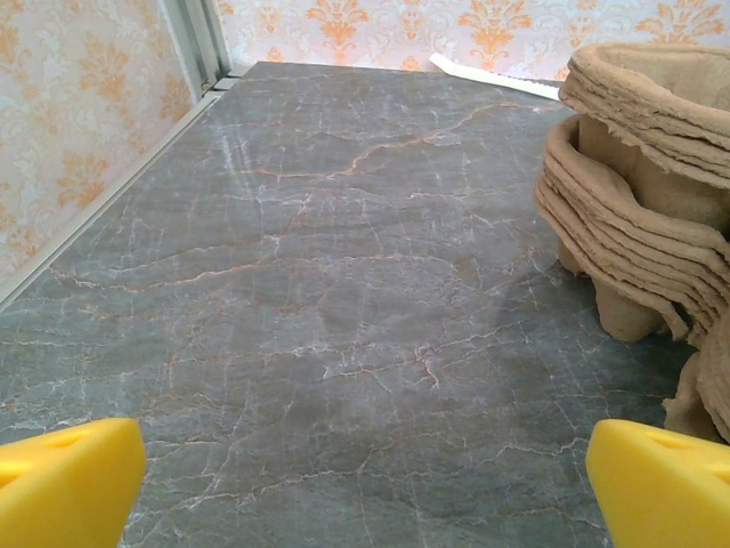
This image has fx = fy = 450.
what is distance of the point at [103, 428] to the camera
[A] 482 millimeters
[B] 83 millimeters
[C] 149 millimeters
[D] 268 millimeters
[B]
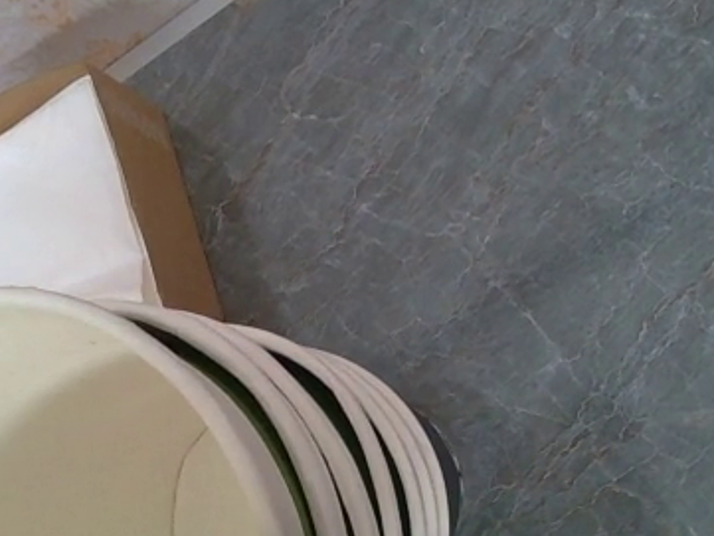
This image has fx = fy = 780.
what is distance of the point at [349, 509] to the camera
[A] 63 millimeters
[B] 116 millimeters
[B]
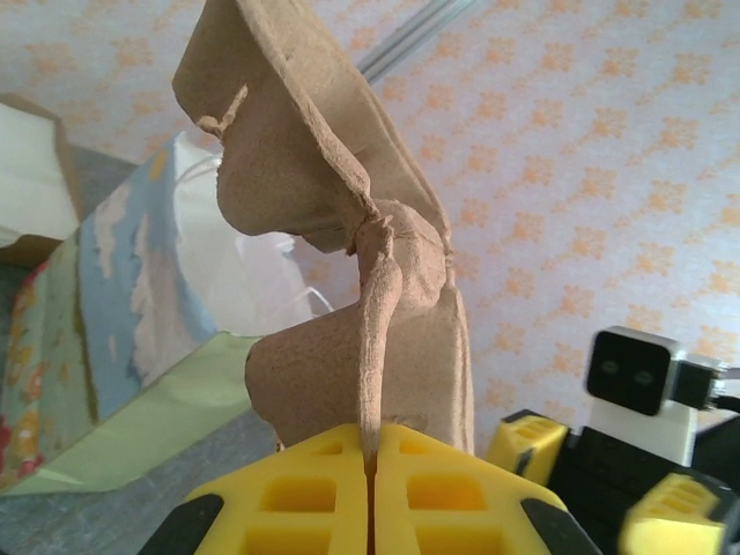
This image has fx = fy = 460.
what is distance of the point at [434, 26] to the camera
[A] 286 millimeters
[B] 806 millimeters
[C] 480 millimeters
[B]
